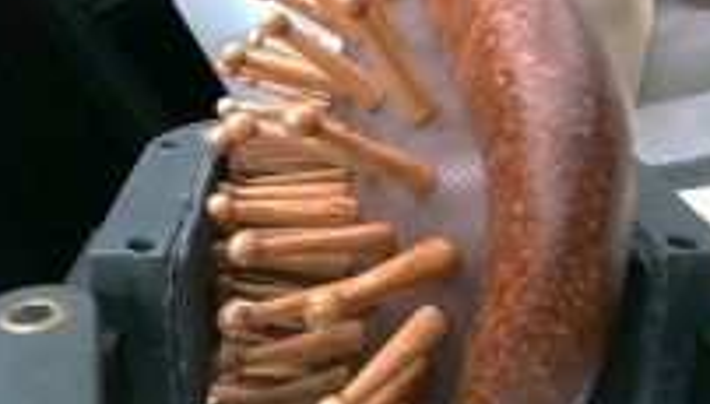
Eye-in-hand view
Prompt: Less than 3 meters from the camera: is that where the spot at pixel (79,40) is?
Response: yes

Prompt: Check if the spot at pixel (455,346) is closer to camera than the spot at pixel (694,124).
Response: yes

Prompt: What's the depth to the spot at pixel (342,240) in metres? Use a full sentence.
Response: Looking through the camera, the spot at pixel (342,240) is about 0.090 meters away.

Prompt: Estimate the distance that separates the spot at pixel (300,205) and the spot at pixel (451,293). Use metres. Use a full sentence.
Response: From the spot at pixel (300,205) to the spot at pixel (451,293) it is 0.023 meters.

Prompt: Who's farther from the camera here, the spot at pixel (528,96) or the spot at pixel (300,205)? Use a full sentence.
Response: Looking at the spot at pixel (528,96) and the spot at pixel (300,205), the one further back is the spot at pixel (300,205).

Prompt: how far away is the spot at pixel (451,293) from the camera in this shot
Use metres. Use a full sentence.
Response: From where the picture was taken, the spot at pixel (451,293) is about 0.081 meters away.

